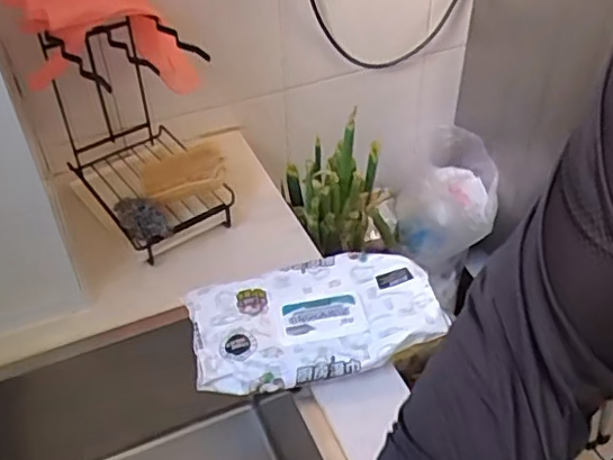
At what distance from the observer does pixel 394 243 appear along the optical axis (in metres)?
1.16

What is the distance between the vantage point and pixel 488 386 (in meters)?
0.37

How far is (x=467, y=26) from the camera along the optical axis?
3.515 feet

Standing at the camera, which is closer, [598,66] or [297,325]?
[297,325]

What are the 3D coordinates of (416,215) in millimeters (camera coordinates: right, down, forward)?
(187, -25, 1136)

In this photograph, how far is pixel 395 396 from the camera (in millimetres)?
701

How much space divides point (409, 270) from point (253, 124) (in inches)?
16.06

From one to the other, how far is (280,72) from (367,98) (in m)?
0.18

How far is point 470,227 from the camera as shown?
41.49 inches

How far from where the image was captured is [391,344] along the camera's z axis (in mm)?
683

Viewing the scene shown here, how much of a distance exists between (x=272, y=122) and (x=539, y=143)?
40.6cm

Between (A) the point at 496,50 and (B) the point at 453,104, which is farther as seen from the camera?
(B) the point at 453,104

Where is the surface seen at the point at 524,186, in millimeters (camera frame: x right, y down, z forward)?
(341, -69, 1047)

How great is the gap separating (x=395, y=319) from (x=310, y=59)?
0.46 metres

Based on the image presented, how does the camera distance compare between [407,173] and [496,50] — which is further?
[407,173]

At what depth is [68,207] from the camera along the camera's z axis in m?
0.92

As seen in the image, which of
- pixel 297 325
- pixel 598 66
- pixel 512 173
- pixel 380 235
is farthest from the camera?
pixel 380 235

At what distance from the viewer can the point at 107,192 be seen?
87.3 cm

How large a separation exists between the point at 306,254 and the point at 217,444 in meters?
0.27

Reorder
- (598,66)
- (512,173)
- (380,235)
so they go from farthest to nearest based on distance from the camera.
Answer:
1. (380,235)
2. (512,173)
3. (598,66)

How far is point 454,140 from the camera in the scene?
1.17 metres

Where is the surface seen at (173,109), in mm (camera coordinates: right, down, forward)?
(-185, -168, 939)

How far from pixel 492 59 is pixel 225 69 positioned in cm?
40.1
